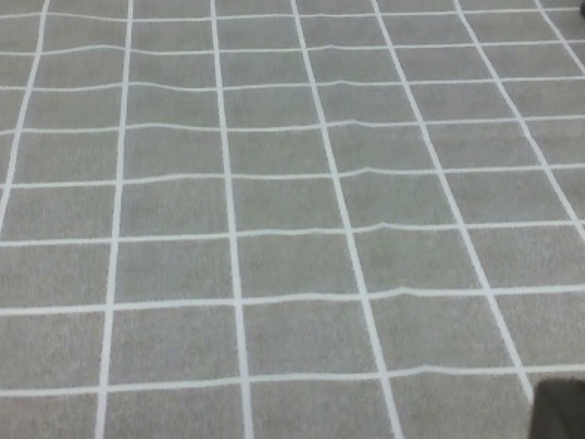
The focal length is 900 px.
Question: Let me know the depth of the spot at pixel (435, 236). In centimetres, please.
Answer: The depth is 38.7 centimetres.

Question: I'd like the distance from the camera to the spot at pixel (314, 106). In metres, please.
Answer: Roughly 0.461 metres from the viewpoint.

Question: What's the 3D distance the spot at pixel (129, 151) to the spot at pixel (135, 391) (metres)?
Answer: ~0.146 metres

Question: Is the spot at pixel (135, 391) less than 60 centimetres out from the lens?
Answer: yes

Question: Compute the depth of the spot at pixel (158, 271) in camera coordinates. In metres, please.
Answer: About 0.364 metres.

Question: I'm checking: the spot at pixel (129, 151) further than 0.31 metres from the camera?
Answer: yes

